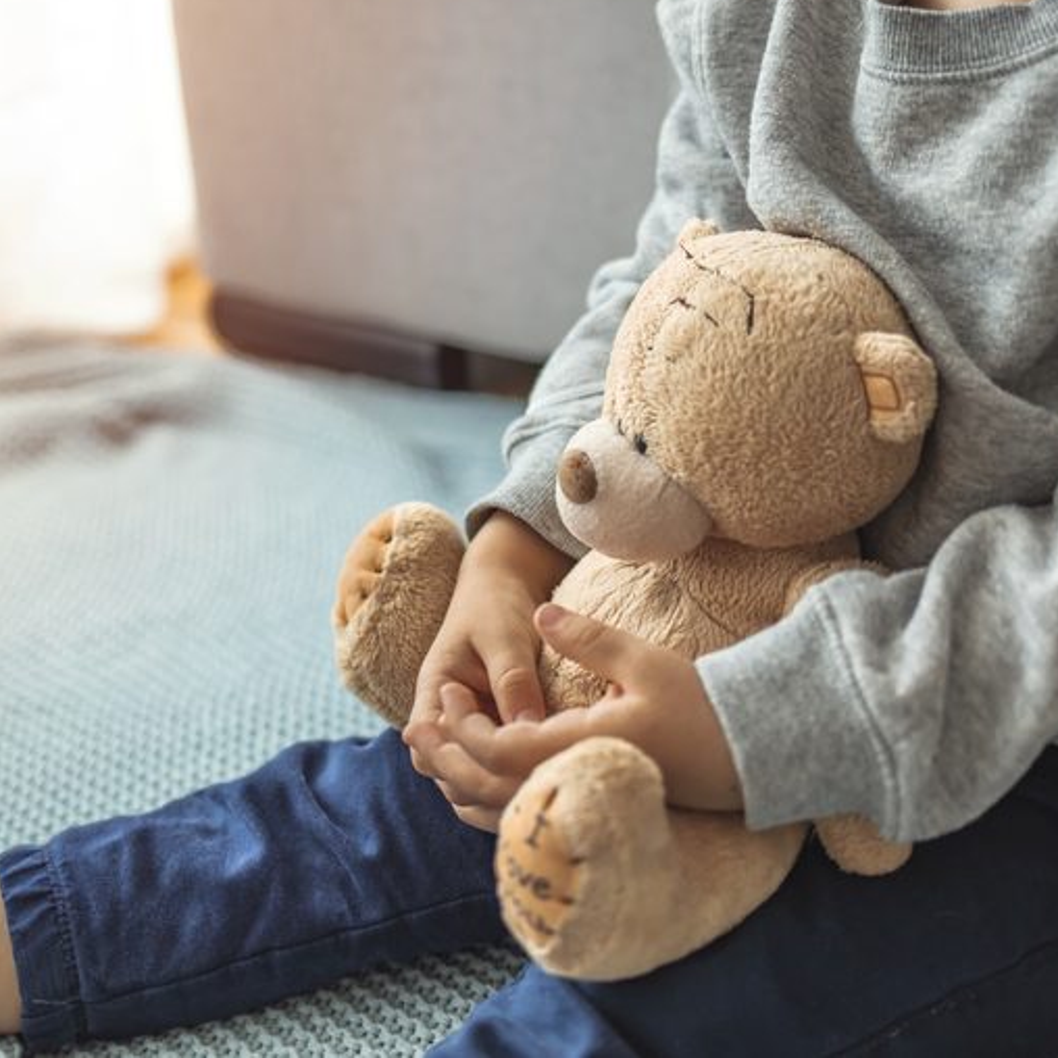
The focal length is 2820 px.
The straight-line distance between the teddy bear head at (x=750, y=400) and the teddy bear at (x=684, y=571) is 9.0 cm.
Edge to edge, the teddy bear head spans 11.2 cm.
